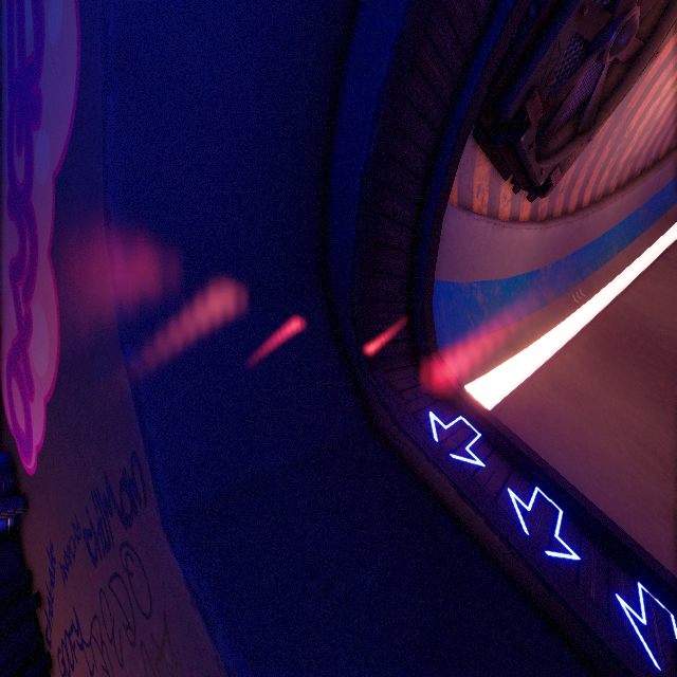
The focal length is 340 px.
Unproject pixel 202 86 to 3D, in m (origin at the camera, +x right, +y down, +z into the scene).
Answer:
(-1.22, -2.27, 3.04)

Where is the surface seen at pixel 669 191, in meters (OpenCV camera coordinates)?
(21.44, -9.50, 21.95)

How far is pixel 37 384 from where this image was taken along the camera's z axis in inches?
161

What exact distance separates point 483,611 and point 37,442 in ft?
17.3

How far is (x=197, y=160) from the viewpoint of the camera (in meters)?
3.08

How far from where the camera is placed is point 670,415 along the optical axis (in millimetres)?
11570

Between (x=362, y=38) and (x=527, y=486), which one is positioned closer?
(x=362, y=38)

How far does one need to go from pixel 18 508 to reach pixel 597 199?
23641 millimetres

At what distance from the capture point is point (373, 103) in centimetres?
401

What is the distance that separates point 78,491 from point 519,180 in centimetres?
1078

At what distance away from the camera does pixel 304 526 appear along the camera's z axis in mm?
2674

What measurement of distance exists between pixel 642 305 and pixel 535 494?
18.4m

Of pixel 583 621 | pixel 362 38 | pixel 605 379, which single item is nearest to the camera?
pixel 583 621

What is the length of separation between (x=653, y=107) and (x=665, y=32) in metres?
9.64

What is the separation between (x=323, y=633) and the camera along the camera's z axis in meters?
2.15

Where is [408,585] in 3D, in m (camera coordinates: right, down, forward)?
(0.57, 1.99, 2.72)

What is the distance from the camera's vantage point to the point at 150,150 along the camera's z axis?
2.77 m

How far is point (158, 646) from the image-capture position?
7.64 feet

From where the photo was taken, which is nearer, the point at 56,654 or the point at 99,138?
the point at 99,138

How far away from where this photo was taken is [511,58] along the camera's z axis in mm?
5633

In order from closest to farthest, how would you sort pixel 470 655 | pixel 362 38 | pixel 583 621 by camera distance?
1. pixel 470 655
2. pixel 583 621
3. pixel 362 38

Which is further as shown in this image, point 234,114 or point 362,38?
point 362,38

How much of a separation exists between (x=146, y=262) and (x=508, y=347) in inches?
392
